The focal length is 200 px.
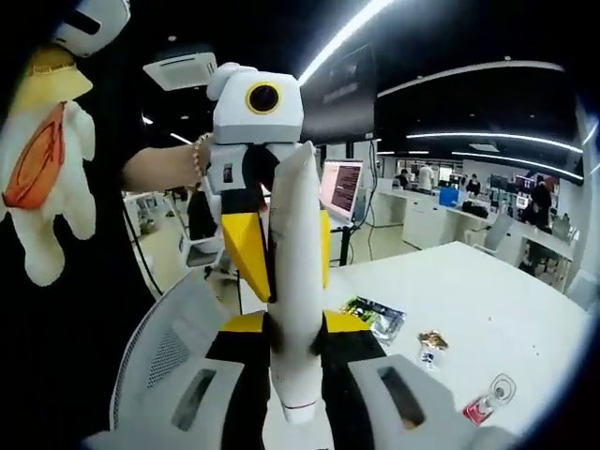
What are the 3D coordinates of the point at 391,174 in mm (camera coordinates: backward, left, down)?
(-5243, -2768, -1496)

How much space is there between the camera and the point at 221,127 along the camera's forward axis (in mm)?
136

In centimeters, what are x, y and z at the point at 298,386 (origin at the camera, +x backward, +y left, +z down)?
(-8.7, -0.1, 9.3)

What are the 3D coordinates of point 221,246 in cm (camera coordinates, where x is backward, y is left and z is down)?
(-155.3, 62.5, 16.9)

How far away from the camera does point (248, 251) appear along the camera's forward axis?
96mm

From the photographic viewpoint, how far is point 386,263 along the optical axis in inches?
27.32

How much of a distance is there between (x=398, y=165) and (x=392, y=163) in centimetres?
23.7

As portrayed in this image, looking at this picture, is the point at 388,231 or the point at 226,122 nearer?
the point at 226,122

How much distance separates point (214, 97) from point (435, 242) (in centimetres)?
288.0

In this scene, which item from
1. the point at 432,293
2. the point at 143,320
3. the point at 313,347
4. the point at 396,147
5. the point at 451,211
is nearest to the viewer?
the point at 313,347

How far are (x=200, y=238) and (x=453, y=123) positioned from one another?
5.284 m

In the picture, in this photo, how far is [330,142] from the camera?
2.274 ft

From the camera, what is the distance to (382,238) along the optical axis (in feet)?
10.018

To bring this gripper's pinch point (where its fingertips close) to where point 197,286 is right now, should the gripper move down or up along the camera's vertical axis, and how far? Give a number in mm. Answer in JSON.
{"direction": "down", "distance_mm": 53}

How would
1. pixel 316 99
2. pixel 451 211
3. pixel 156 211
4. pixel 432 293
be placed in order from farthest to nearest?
pixel 156 211, pixel 451 211, pixel 316 99, pixel 432 293

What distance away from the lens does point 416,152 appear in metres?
4.867

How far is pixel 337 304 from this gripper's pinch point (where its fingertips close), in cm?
39.3

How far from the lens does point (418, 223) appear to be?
2.513m

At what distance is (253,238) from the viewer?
0.099 meters

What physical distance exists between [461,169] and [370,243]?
13.343ft

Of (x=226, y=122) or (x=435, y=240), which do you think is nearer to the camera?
(x=226, y=122)

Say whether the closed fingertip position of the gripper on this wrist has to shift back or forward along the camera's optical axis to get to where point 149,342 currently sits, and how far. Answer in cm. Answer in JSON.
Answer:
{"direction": "forward", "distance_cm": 3.3}

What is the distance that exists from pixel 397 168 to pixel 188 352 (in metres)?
6.222

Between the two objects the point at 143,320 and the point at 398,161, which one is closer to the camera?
the point at 143,320

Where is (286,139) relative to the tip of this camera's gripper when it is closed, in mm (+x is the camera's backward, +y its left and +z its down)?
(-35, 21, -131)

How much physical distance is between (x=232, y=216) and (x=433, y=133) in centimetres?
584.2

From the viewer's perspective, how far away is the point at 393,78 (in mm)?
2249
